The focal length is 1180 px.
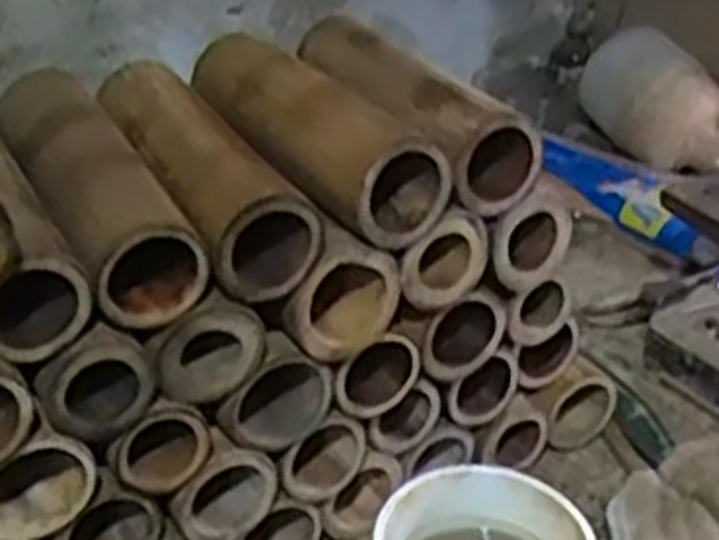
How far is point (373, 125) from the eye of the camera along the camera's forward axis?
55.5 centimetres

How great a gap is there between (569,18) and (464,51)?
0.118m

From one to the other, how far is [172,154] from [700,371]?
374mm

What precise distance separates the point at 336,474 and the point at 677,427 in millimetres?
251

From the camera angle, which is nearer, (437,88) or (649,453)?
(437,88)

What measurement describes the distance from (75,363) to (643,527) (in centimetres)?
33.4

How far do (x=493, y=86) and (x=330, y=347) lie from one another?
2.082ft

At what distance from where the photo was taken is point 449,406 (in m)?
0.668

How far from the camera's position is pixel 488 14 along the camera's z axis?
1088mm

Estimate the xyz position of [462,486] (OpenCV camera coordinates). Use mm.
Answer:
(47, 98, 537)

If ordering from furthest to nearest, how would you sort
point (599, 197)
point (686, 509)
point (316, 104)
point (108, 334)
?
point (599, 197) → point (686, 509) → point (316, 104) → point (108, 334)

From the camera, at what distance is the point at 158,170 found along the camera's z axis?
1.846 feet

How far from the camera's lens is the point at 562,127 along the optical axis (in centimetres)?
107.2

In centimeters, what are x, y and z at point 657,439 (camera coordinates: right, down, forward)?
(18.7, 10.6, 73.4)

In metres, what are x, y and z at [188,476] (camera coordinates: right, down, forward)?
(-0.081, 0.098, 0.564)

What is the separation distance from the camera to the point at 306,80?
0.598 m

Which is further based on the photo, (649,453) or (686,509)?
(649,453)

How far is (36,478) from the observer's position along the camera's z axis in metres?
0.547

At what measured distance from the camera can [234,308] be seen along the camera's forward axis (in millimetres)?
531

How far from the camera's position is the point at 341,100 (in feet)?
1.902

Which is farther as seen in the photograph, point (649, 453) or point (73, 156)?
point (649, 453)

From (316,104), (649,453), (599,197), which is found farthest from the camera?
(599,197)

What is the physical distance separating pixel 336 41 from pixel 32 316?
258 millimetres
